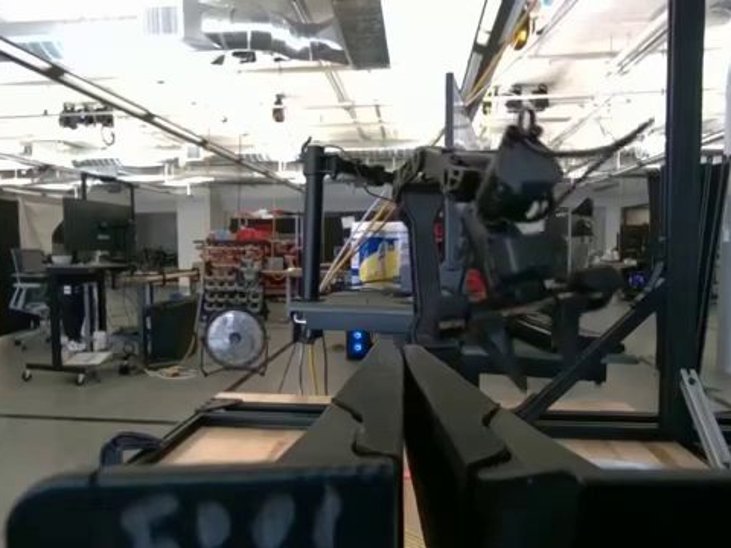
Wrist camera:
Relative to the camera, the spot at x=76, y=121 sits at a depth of 4.22m.
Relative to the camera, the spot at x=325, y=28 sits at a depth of 3.09m.
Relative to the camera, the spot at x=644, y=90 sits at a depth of 3.82m.
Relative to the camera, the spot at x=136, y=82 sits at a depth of 4.11m.
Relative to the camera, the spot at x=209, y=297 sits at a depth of 3.82m.
